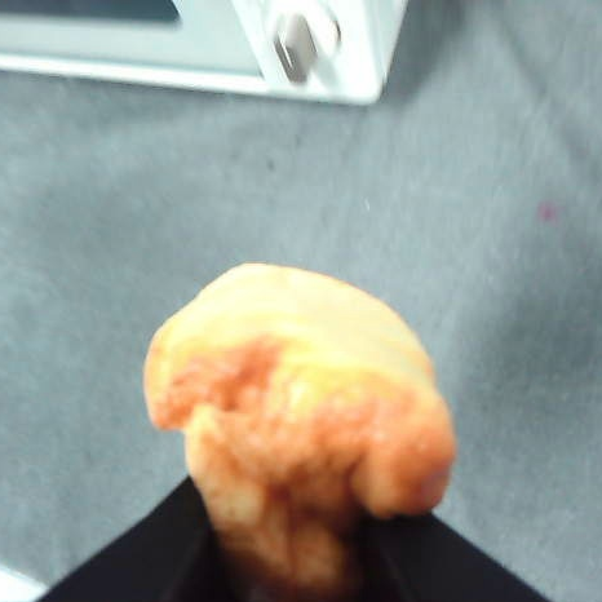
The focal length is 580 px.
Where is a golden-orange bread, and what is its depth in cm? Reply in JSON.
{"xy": [295, 384], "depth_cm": 7.9}
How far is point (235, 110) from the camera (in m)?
0.36
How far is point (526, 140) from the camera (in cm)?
31.4
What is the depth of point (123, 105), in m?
0.39
